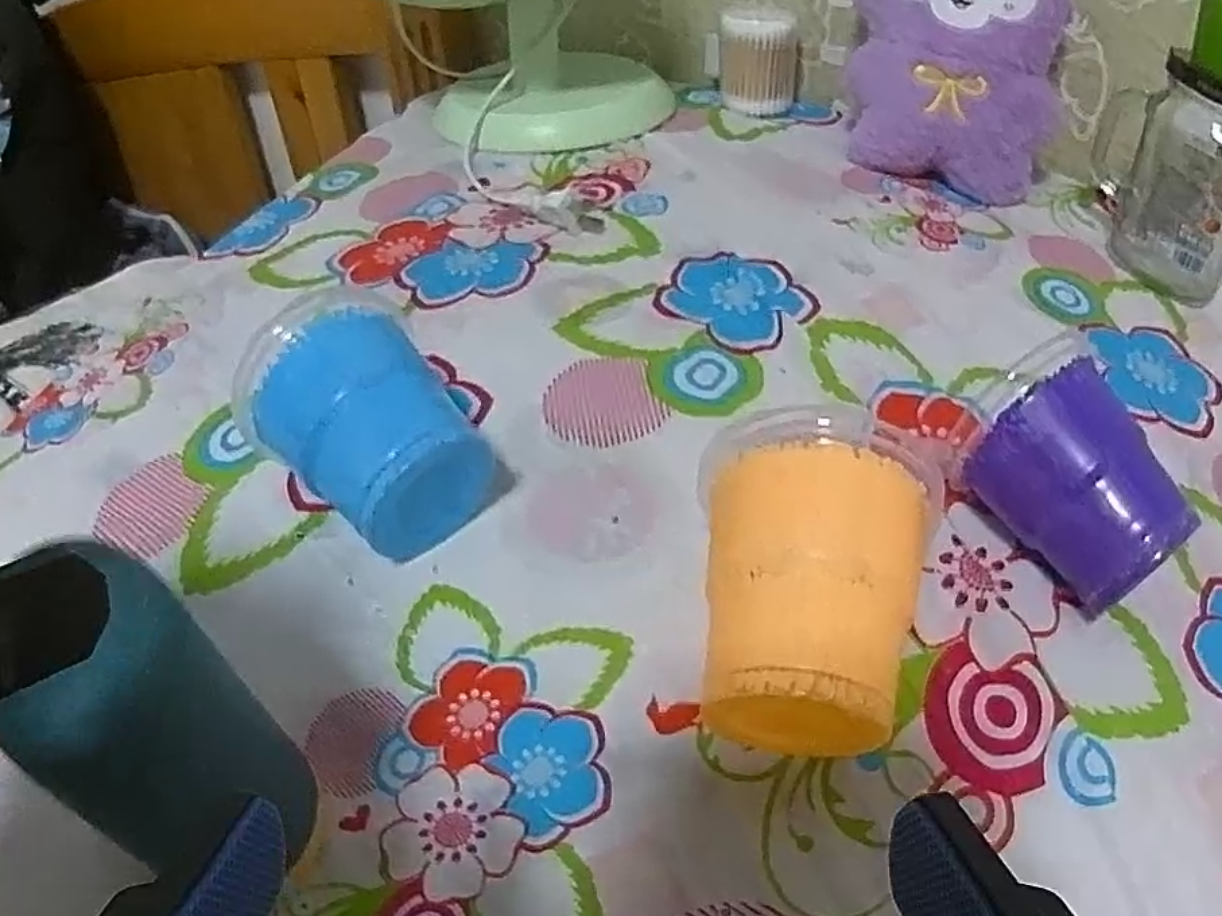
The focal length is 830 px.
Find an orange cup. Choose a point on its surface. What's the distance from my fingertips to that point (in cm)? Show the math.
Where the fingertips would meet: pixel (593, 804), depth ≈ 12.9 cm
Orange cup: pixel (819, 501), depth ≈ 21.5 cm
Ahead = object depth − fingertip depth = 21.5 − 12.9 = 8.6 cm
Right of the fingertips ≈ 6.1 cm
Down from the fingertips ≈ -5.6 cm
Distance = √(ahead² + right² + down²) = √(8.6² + 6.1² + (-5.6)²) = 11.9 cm
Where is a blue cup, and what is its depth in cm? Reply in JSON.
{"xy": [340, 398], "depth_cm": 26.2}
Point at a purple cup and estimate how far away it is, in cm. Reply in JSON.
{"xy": [1059, 460], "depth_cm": 23.7}
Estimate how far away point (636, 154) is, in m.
0.49
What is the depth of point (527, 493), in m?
0.31
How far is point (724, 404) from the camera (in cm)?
33.2
